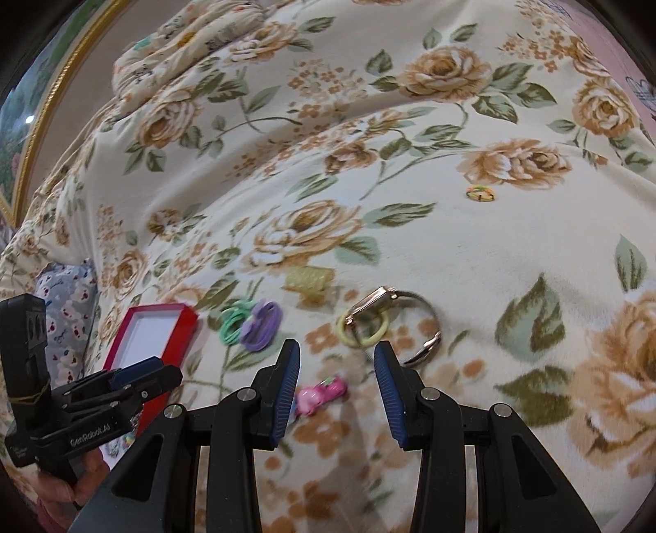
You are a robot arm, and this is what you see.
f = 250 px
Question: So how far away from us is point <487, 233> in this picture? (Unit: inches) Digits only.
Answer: 7.2

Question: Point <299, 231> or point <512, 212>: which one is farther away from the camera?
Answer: point <299, 231>

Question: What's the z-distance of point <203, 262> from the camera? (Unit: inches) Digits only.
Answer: 14.9

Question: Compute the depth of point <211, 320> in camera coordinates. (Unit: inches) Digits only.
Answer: 11.4

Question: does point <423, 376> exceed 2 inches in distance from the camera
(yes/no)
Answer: Yes

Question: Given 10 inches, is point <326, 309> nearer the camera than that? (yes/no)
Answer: Yes

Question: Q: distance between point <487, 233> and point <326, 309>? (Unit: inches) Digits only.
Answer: 6.1

